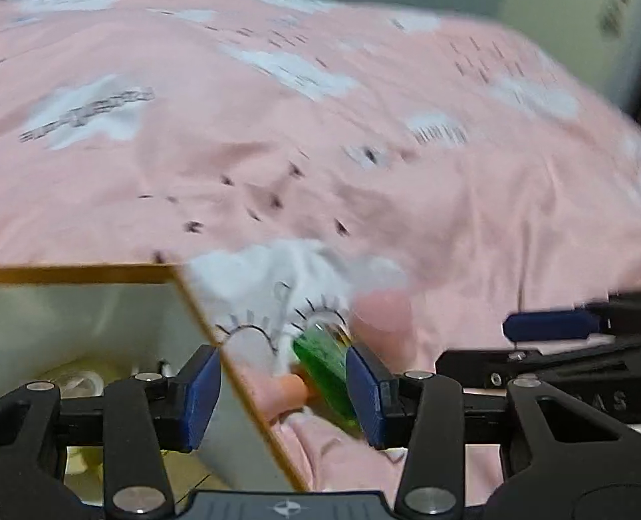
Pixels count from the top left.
the green bottle at (323, 369) to pixel (288, 291) dist = 7.9 centimeters
camera distance pixel (415, 72) minus pixel (32, 420) = 85.9 centimeters
depth difference (pixel (118, 68) farther than pixel (439, 461)) = 49.4 centimeters
the green bottle at (323, 369) z-depth = 34.6 centimeters
